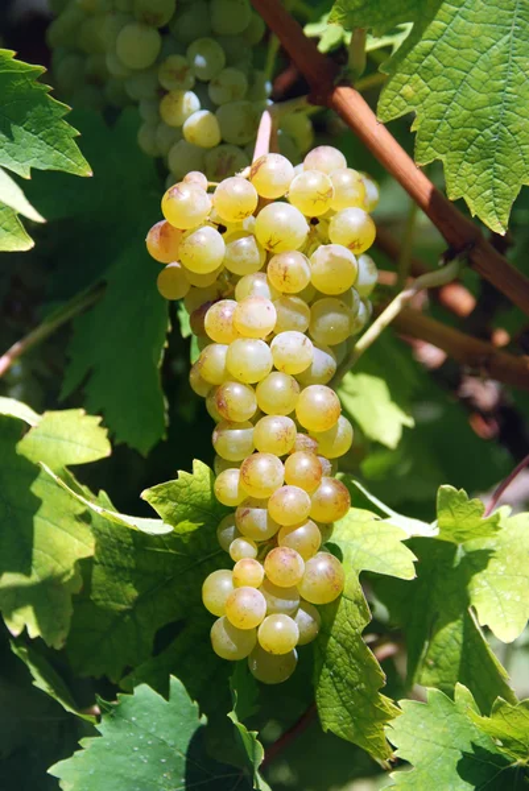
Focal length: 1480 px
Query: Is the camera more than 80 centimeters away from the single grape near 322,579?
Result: No.
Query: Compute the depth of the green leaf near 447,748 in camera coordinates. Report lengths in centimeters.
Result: Roughly 49.1 centimeters from the viewpoint.
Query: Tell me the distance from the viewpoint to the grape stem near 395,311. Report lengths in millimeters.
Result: Roughly 540 millimeters from the viewpoint.
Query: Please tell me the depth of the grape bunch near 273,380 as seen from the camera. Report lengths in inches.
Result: Somewhere near 19.0 inches.
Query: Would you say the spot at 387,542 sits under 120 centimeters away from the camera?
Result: Yes.
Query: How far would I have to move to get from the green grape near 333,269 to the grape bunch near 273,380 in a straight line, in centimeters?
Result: My estimate is 4.4 centimeters.
